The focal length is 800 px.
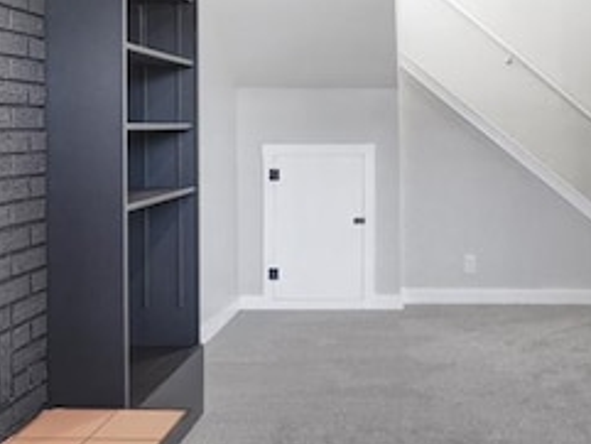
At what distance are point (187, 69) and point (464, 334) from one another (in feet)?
7.82

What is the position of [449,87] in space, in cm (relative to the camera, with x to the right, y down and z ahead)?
(122, -106, 611)

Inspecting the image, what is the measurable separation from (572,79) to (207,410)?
4.25m

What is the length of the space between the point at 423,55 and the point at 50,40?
415 cm

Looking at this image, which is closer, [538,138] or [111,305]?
[111,305]

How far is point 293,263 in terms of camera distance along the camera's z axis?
5.30m

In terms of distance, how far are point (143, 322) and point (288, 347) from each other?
1382 mm

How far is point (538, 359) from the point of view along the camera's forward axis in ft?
13.2

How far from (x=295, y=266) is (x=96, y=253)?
118 inches

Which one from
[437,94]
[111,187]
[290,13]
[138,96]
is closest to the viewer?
[111,187]

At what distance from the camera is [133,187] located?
3.11 metres

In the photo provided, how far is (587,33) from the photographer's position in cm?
611

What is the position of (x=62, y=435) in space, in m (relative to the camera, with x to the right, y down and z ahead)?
(-0.59, 0.54, 2.22)

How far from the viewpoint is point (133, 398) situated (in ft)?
8.27

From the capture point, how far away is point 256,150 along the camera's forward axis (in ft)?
17.4

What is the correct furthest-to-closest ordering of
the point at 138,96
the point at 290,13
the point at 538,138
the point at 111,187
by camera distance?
the point at 538,138
the point at 290,13
the point at 138,96
the point at 111,187

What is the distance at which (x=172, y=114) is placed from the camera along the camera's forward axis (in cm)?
304

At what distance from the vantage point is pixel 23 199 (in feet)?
7.40

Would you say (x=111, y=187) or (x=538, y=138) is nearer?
(x=111, y=187)

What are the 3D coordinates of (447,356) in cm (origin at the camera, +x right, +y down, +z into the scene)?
(79, 68, 413)

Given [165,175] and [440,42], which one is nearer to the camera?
[165,175]

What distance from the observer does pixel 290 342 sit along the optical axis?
449 cm

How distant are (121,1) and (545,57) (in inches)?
185
